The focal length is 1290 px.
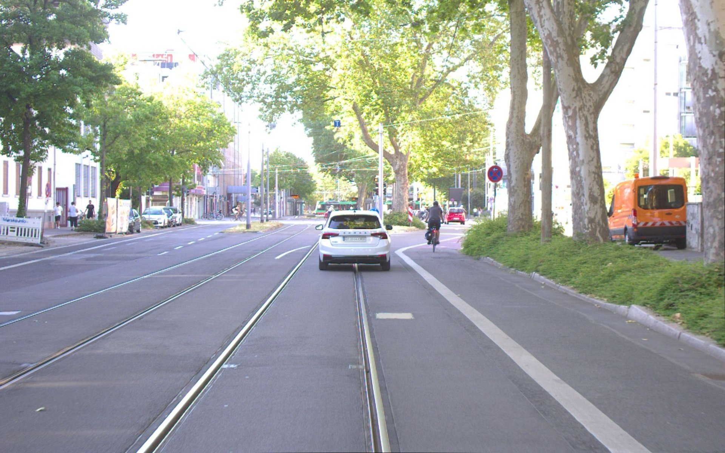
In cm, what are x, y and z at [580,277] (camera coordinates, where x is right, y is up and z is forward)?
(413, -103, 2424)

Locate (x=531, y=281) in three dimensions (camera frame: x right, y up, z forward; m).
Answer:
(3.46, -1.19, 26.18)

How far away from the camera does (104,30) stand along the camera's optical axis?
5214 cm

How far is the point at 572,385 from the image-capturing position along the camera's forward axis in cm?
1116

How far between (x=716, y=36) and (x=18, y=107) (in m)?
40.3

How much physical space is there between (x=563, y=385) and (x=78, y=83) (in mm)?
42166

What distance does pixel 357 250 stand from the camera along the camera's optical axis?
97.9ft

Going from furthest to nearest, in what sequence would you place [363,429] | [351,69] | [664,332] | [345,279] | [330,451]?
[351,69]
[345,279]
[664,332]
[363,429]
[330,451]

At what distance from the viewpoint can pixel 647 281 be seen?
18284mm

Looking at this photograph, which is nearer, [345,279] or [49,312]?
[49,312]

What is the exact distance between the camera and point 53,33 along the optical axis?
167 feet

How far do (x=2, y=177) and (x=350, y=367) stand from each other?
55954 millimetres

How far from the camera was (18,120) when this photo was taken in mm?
52140

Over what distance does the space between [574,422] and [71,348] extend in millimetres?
6158

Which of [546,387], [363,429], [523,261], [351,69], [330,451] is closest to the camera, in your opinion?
[330,451]

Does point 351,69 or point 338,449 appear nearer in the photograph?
point 338,449

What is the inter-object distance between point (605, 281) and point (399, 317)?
5.40 metres

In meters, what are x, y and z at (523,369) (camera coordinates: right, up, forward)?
(1.54, -1.38, 12.15)

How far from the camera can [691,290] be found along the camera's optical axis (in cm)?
1652

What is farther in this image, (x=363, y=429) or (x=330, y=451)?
(x=363, y=429)

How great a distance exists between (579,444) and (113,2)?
46676mm

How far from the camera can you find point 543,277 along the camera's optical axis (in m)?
27.3

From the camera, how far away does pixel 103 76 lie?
51987 mm
